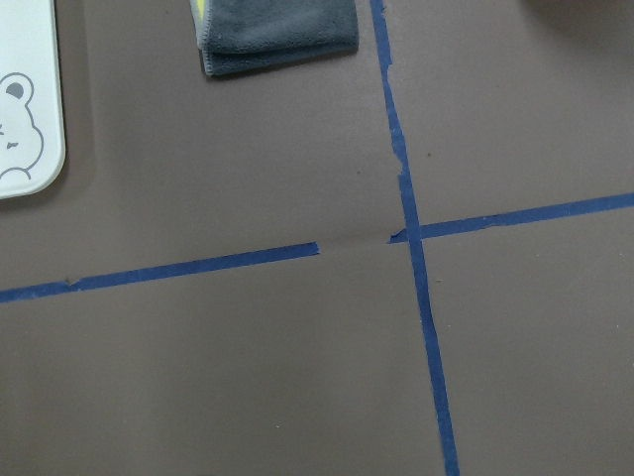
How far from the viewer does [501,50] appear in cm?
35.2

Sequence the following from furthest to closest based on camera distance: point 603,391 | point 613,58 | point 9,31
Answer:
point 9,31, point 613,58, point 603,391

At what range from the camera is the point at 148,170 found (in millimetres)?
359

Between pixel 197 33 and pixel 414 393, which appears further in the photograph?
pixel 197 33

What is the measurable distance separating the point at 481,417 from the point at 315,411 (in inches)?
4.69

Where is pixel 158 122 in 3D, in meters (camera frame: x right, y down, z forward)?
(-0.127, -0.090, 0.362)

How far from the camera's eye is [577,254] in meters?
0.334

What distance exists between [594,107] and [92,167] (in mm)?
389

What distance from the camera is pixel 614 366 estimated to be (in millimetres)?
325

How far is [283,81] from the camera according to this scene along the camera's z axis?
359 mm

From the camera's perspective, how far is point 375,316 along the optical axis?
338 millimetres

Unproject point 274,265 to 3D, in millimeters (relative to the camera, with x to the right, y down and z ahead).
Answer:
(-33, 22, 346)

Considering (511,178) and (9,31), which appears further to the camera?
(9,31)

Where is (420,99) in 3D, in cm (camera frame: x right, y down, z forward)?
(7.8, -10.5, 35.2)

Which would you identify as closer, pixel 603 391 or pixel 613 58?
pixel 603 391

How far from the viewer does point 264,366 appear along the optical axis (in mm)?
339

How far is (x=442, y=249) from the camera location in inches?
13.38

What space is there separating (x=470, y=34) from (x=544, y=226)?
158 millimetres

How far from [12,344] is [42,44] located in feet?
0.793

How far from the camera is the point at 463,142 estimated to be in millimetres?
346

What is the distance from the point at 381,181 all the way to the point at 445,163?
0.050 metres

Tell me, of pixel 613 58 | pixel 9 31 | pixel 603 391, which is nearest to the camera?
pixel 603 391

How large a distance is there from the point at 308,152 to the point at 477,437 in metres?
0.242
